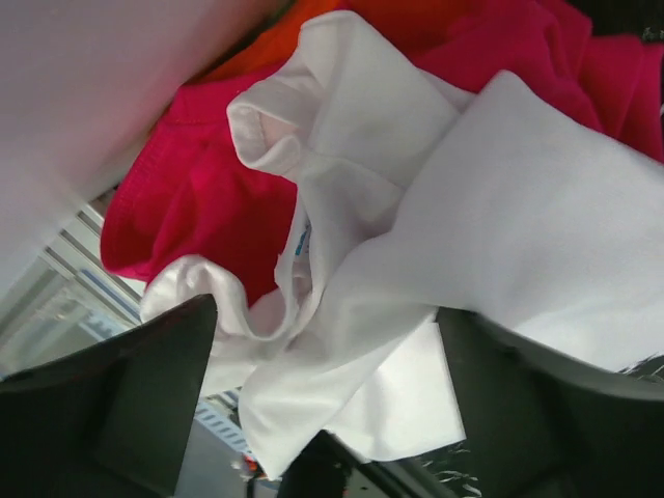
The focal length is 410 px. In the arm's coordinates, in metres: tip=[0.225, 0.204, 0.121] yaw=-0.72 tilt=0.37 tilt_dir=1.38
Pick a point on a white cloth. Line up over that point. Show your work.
White cloth: pixel (503, 212)
Where the gripper would land: (328, 305)
Error right in the picture ≈ 0.054 m
Error up in the picture ≈ 0.040 m
Picture right, in the arm's axes = (cos(yaw), sin(yaw)) = (cos(-0.72), sin(-0.72)) = (0.752, -0.659)
Picture up, in the arm's axes = (-sin(yaw), cos(yaw)) = (0.659, 0.752)
Move = error right × picture right + error up × picture up = 0.054 × (0.752, -0.659) + 0.040 × (0.659, 0.752) = (0.067, -0.006) m
New position = tip + move = (0.225, 0.204) + (0.067, -0.006) = (0.292, 0.198) m
Length of the move = √(0.067² + (-0.006)²) = 0.067 m
Lined up already (within 0.02 m)? 0.067 ≥ 0.02, so no
